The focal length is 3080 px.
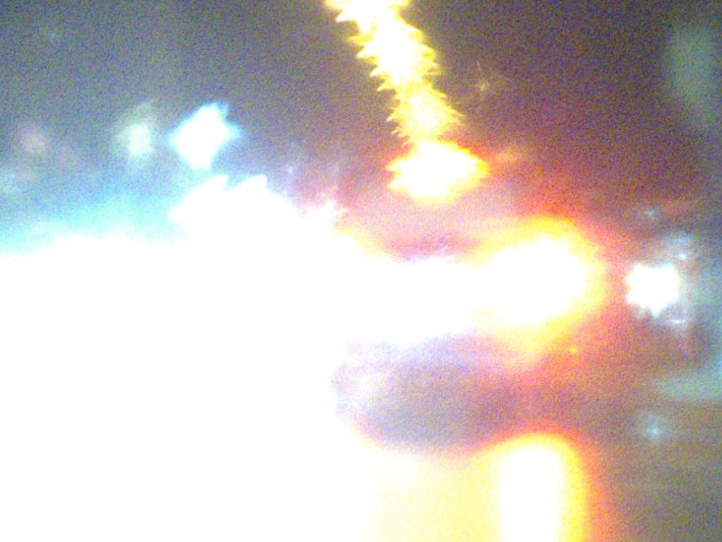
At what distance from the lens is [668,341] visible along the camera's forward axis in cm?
3089

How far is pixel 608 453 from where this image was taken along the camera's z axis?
30802mm

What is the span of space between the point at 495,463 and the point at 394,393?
3.08ft

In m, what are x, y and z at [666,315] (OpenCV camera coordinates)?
(3.08, 0.45, 30.95)

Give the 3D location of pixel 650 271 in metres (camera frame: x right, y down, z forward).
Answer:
(2.91, 0.01, 30.89)

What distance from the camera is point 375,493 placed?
23.6m

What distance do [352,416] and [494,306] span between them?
1.37m

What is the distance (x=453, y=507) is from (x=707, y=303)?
7259 millimetres

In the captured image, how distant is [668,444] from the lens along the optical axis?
31150mm

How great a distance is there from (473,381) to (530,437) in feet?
1.98

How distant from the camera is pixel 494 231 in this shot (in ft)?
77.4

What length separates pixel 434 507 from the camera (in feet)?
76.9

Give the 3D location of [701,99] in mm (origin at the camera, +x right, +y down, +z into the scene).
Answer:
(2919, -1461, 26241)

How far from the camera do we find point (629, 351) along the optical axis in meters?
30.8

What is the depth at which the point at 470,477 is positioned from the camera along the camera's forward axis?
23.5 metres

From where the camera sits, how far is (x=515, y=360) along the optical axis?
2355cm
